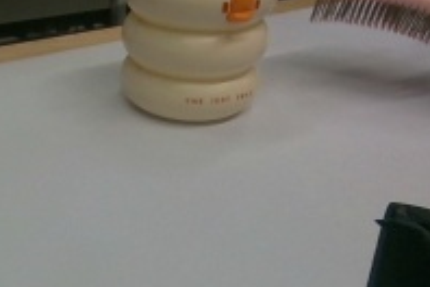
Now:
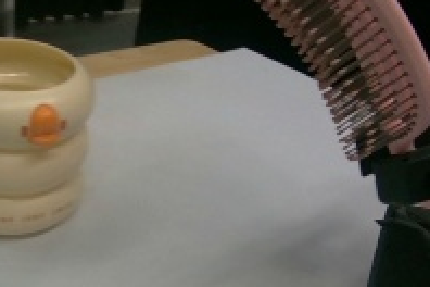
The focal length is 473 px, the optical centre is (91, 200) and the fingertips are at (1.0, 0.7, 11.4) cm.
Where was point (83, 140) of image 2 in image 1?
[264, 34]
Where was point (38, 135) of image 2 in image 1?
[236, 11]
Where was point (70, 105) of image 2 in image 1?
out of view
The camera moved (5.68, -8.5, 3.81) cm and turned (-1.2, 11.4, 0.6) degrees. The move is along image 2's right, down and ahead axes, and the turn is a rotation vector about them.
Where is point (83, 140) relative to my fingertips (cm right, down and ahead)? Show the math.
Same point in image 1: (264, 34)
Lens distortion: small
With the camera's turn undone = (264, 34) rotated by (1.2, -11.4, -0.6) degrees = (162, 30)
Parallax in y = 30 - 140 = -110 px
Pixels from centre = 30 - 200 = -170 px
Depth = (focal length * move down - pixels from centre * move ahead) / parallax = (473 * (-8.5) - (-170) * 3.81) / (-110) = (-4020.5 - (-647.7)) / (-110) = -3372.8 / (-110) = 30.7 cm
Right of the camera = (x - centre x) * depth / focal length = (83 - 91) * 30.7 / 473 = -0.5 cm
Down from the camera = (y - centre y) * depth / focal length = (140 - 200) * 30.7 / 473 = -3.9 cm
Offset = (right, down, depth) - fingertips = (-0.5, -3.9, 30.7) - (1.0, 0.7, 11.4) = (-1.5, -4.6, 19.3) cm
Would the fingertips close on that exact spot? no
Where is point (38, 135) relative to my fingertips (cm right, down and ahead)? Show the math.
Same point in image 1: (236, 11)
Lens distortion: small
With the camera's turn undone = (236, 11) rotated by (1.2, -11.4, -0.6) degrees = (137, 6)
Parallax in y = 6 - 135 = -129 px
Pixels from centre = 6 - 200 = -194 px
Depth = (focal length * move down - pixels from centre * move ahead) / parallax = (473 * (-8.5) - (-194) * 3.81) / (-129) = (-4020.5 - (-739.14)) / (-129) = -3281.36 / (-129) = 25.4 cm
Right of the camera = (x - centre x) * depth / focal length = (38 - 91) * 25.4 / 473 = -2.8 cm
Down from the camera = (y - centre y) * depth / focal length = (135 - 200) * 25.4 / 473 = -3.5 cm
Offset = (right, down, depth) - fingertips = (-2.8, -3.5, 25.4) - (1.0, 0.7, 11.4) = (-3.8, -4.2, 14.0) cm
Would the fingertips close on that exact spot? no
